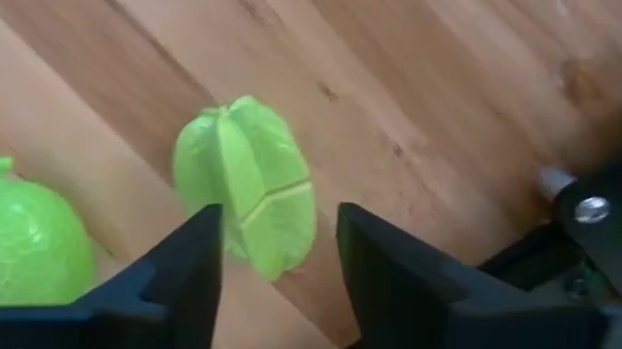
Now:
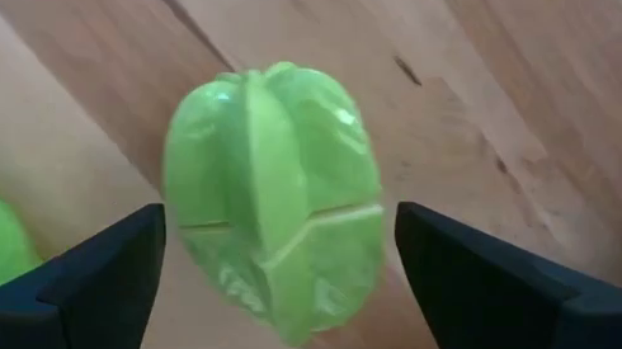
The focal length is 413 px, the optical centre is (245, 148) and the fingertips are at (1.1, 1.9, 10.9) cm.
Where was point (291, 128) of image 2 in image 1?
[247, 143]
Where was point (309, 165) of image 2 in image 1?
[261, 163]
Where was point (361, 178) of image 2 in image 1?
[297, 168]
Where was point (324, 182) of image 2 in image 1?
[272, 172]
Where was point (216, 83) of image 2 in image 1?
[201, 117]
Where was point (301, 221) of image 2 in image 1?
[260, 197]
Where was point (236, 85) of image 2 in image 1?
[212, 118]
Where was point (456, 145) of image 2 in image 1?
[365, 138]
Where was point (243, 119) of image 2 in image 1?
[216, 142]
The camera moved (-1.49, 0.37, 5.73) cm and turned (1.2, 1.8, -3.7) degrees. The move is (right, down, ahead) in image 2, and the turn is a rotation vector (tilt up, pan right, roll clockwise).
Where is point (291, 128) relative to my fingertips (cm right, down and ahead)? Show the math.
Same point in image 1: (247, 143)
Lens distortion: small
Corrected for the turn = (247, 143) rotated by (-1.2, -1.8, 3.7) degrees = (234, 151)
Disparity in x = 234 − 291 = -57 px
Pixels from centre = 234 − 245 = -11 px
Depth = (focal length × move right − pixels from centre × move ahead) ÷ disparity = (413 × (-1.49) − (-11) × 5.73) ÷ (-57) = (-615.37 − (-63.03)) ÷ (-57) = -552.34 ÷ (-57) = 9.7 cm
Right of the camera = (x − centre x) × depth ÷ focal length = (291 − 245) × 9.7 ÷ 413 = 1.1 cm
Down from the camera = (y − centre y) × depth ÷ focal length = (128 − 148) × 9.7 ÷ 413 = -0.5 cm
From the fingertips = (right, down, depth) − fingertips = (1.1, -0.5, 9.7) − (1.1, 1.9, 10.9) = (0.0, -2.4, -1.2) cm
Would the fingertips close on that exact spot? no
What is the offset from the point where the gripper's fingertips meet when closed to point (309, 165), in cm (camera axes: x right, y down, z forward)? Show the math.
Same point in image 1: (261, 163)
Lens distortion: small
Corrected for the turn = (261, 163) rotated by (-1.2, -1.8, 3.7) degrees = (247, 172)
Disparity in x = 247 − 309 = -62 px
Pixels from centre = 247 − 245 = 2 px
Depth = (focal length × move right − pixels from centre × move ahead) ÷ disparity = (413 × (-1.49) − 2 × 5.73) ÷ (-62) = (-615.37 − 11.46) ÷ (-62) = -626.83 ÷ (-62) = 10.1 cm
Right of the camera = (x − centre x) × depth ÷ focal length = (309 − 245) × 10.1 ÷ 413 = 1.6 cm
Down from the camera = (y − centre y) × depth ÷ focal length = (165 − 148) × 10.1 ÷ 413 = 0.4 cm
From the fingertips = (right, down, depth) − fingertips = (1.6, 0.4, 10.1) − (1.1, 1.9, 10.9) = (0.5, -1.5, -0.8) cm
Would the fingertips close on that exact spot? maybe
